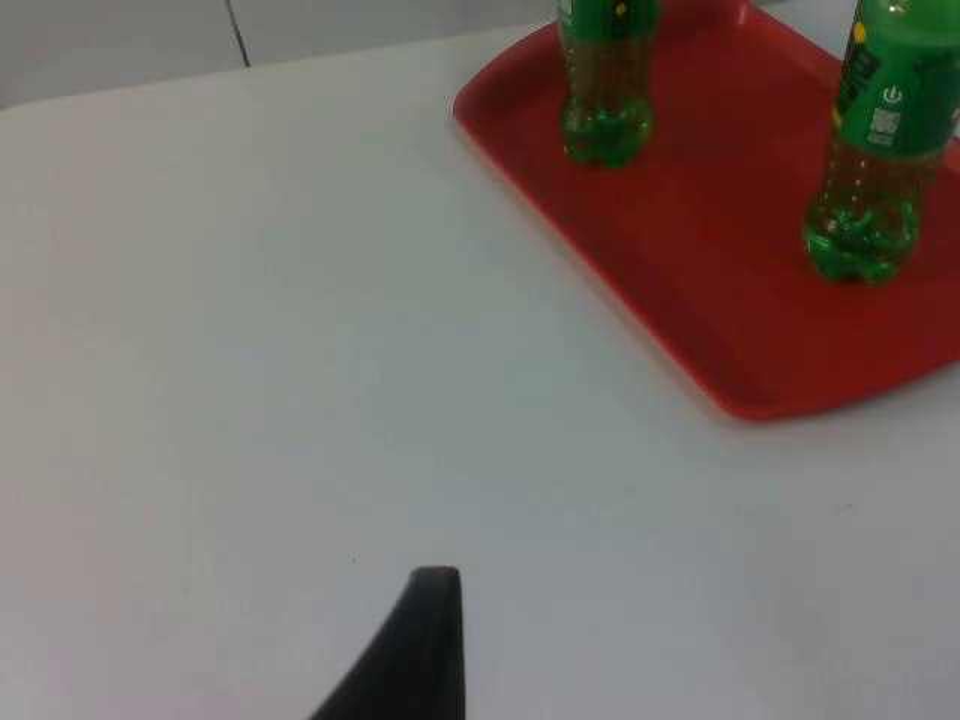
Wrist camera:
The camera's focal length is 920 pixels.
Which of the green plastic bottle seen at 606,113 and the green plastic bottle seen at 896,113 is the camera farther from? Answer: The green plastic bottle seen at 606,113, by depth.
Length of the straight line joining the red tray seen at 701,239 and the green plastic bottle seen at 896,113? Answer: My estimate is 14.3 centimetres.
